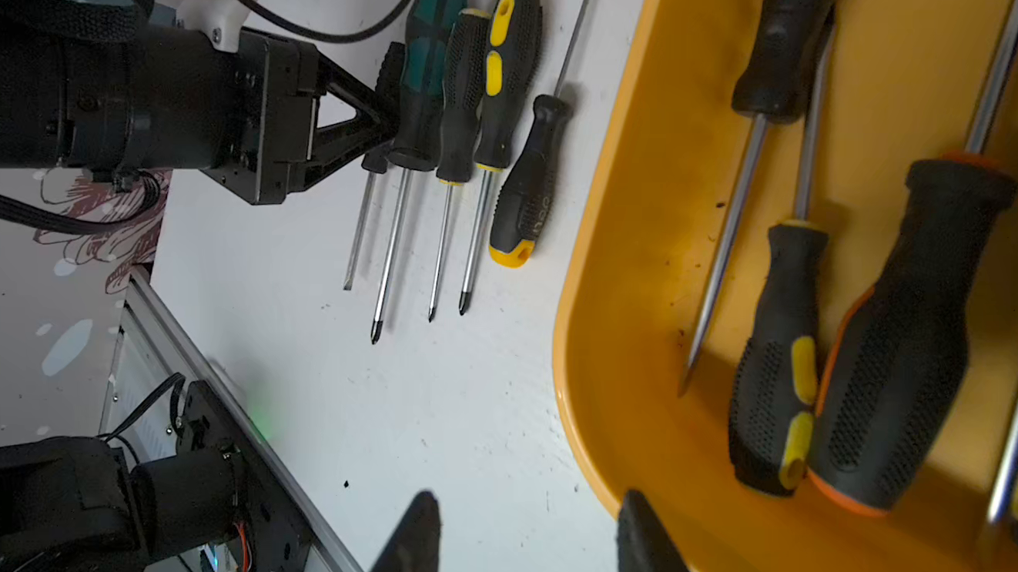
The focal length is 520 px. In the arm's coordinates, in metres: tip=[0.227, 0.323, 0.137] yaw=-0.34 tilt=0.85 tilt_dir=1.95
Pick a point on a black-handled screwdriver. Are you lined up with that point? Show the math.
Black-handled screwdriver: pixel (526, 198)
Spot straight below the gripper: (718, 408)
Error right in the image ~ -0.073 m
Error up in the image ~ 0.078 m
Image right, in the arm's axes = (cos(yaw), sin(yaw)) = (cos(-0.34), sin(-0.34)) = (0.943, -0.333)
Image up, in the arm's axes = (-sin(yaw), cos(yaw)) = (0.333, 0.943)
Move = error right * image right + error up * image up = -0.073 * (0.943, -0.333) + 0.078 * (0.333, 0.943) = (-0.043, 0.098) m
New position = tip + move = (0.227, 0.323) + (-0.043, 0.098) = (0.184, 0.421) m
Length of the move = sqrt((-0.043)**2 + 0.098**2) = 0.107 m
Lined up (within 0.02 m)? 0.107 >= 0.02, so no
